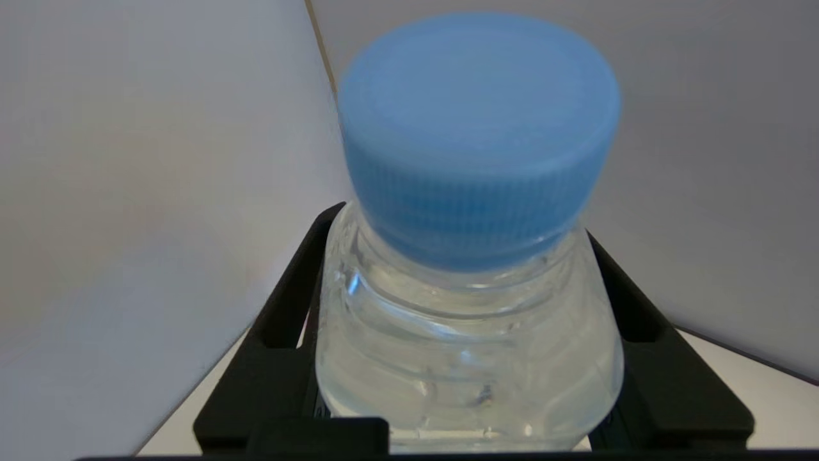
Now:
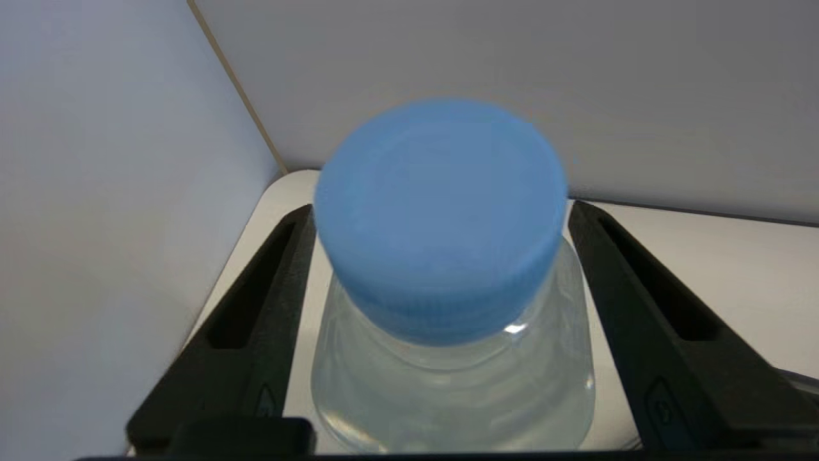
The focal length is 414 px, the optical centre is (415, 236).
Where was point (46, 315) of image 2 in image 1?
[195, 273]
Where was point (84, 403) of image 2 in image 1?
[196, 335]
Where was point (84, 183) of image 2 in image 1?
[239, 197]
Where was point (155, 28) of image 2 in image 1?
[308, 105]
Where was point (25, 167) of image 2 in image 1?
[214, 184]
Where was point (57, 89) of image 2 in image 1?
[243, 141]
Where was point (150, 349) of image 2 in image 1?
[242, 313]
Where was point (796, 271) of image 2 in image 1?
[765, 414]
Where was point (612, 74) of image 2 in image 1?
[620, 208]
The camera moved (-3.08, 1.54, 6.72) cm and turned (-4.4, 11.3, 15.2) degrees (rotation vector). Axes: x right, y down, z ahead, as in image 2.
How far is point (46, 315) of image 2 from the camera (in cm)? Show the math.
Match in image 1: (195, 273)
Lens distortion: small
Corrected for the turn = (195, 273) rotated by (4.4, -11.3, -15.2) degrees = (97, 319)
Disparity in x = 97 - 46 = 51 px
Pixels from centre = 97 - 415 = -318 px
Depth = (focal length × move right - pixels from centre × move ahead) / disparity = (414 × (-3.08) - (-318) × 6.72) / 51 = (-1275.12 - (-2136.96)) / 51 = 861.84 / 51 = 16.9 cm
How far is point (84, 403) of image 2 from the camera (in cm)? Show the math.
Match in image 1: (196, 335)
Lens distortion: small
Corrected for the turn = (196, 335) rotated by (4.4, -11.3, -15.2) degrees = (121, 383)
Disparity in x = 121 - 84 = 37 px
Pixels from centre = 121 - 415 = -294 px
Depth = (focal length × move right - pixels from centre × move ahead) / disparity = (414 × (-3.08) - (-294) × 6.72) / 37 = (-1275.12 - (-1975.68)) / 37 = 700.56 / 37 = 18.9 cm
